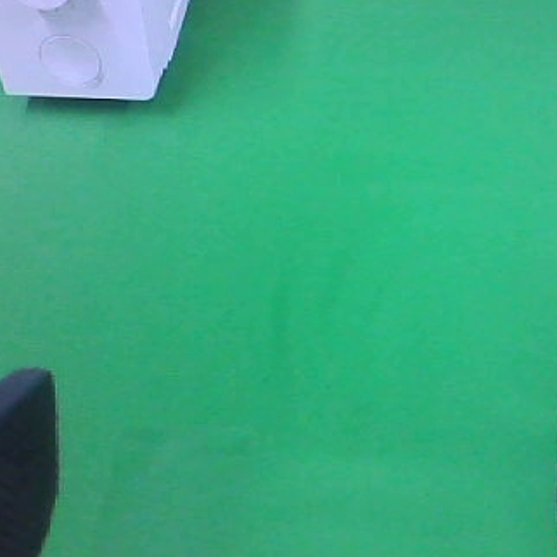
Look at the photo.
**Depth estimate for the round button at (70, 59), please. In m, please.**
0.498

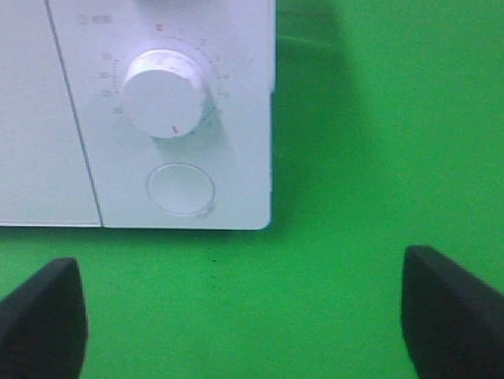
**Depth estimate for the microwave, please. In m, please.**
0.244

